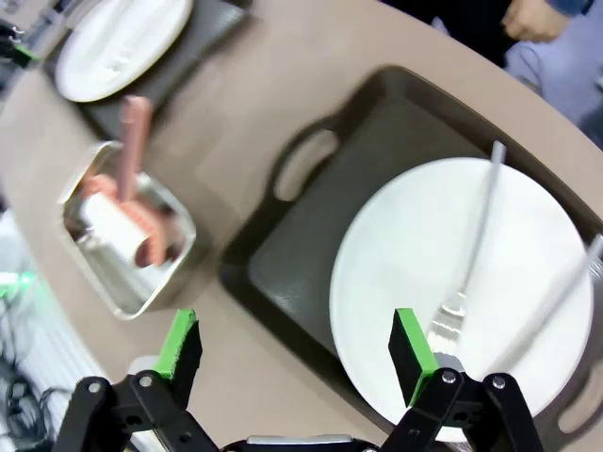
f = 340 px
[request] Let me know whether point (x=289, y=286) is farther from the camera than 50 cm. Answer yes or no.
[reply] no
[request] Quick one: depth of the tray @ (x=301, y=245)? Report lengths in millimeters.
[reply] 332
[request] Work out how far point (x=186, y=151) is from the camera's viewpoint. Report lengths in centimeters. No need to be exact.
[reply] 38
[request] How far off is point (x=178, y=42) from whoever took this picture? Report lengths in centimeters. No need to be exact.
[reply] 41
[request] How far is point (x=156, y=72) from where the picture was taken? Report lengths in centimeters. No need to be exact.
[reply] 41
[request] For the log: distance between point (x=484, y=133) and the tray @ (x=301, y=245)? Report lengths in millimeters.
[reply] 225
